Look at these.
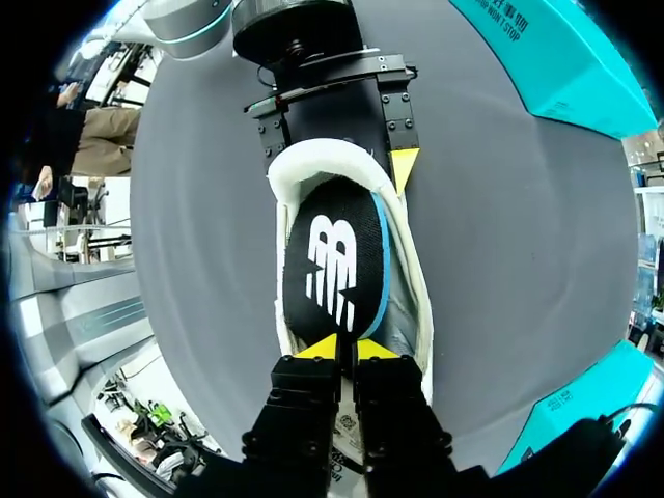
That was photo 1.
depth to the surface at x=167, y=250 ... 24.1 centimeters
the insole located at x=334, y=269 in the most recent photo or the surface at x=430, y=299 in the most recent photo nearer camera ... The insole located at x=334, y=269 in the most recent photo
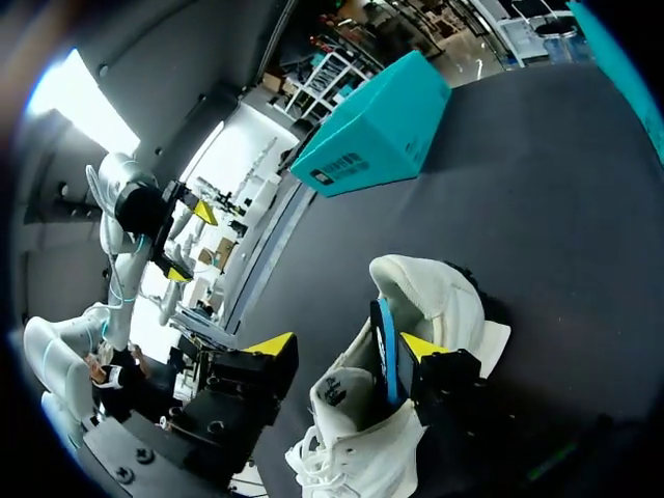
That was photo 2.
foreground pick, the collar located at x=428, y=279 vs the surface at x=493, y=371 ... The collar located at x=428, y=279
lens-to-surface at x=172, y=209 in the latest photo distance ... 24.8 centimeters
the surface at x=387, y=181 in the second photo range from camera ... 39.7 centimeters
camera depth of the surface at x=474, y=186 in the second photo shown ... 23.2 centimeters
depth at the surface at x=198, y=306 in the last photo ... 328.5 centimeters
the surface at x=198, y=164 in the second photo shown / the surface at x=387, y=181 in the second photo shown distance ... 487.6 centimeters
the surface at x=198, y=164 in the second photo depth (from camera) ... 352.6 centimeters
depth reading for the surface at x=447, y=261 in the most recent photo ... 22.3 centimeters
